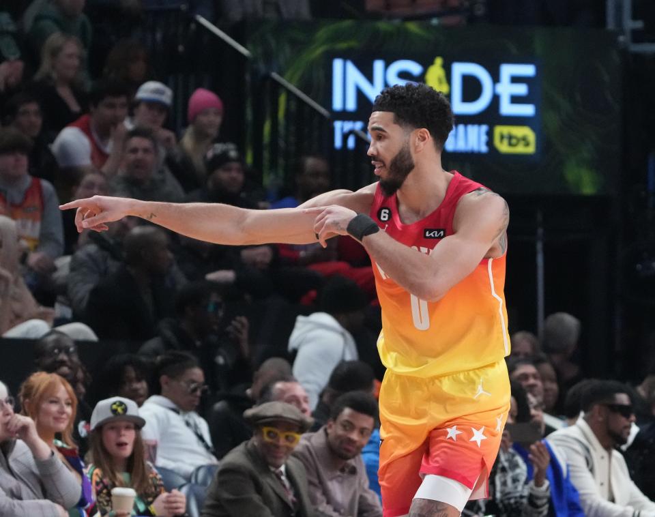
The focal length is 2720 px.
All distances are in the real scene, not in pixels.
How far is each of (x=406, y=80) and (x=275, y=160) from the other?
1.70 meters

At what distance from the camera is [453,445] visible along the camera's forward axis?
10044mm

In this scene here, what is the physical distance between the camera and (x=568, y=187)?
2867cm

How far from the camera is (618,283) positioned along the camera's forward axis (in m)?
28.7

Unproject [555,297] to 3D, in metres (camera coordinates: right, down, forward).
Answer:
(2.54, 0.43, 30.33)

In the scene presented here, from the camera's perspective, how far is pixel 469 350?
1026 centimetres

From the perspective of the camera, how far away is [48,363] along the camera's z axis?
16.2 metres

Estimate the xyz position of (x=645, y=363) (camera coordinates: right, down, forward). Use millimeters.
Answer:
(3283, 1083, 28080)

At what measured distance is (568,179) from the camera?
28689 millimetres

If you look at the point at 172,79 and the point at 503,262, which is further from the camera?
the point at 172,79

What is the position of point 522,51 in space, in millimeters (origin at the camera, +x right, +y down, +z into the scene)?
(2044, -2173, 28501)

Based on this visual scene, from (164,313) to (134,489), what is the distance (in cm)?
455

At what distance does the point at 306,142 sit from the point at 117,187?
7.29 meters

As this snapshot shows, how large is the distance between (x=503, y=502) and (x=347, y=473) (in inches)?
51.2

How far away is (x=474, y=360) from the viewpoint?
1025cm

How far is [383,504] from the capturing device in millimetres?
10622

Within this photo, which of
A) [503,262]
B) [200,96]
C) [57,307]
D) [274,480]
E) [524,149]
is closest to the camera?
[503,262]

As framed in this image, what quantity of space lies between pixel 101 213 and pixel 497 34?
1834 centimetres

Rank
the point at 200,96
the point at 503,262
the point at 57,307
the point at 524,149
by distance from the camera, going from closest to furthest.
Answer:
the point at 503,262
the point at 57,307
the point at 200,96
the point at 524,149

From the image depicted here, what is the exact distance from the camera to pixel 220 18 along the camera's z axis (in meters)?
27.5

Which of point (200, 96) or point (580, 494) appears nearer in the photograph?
point (580, 494)

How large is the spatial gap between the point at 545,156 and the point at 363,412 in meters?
12.3

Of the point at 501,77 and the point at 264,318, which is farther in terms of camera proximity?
the point at 501,77
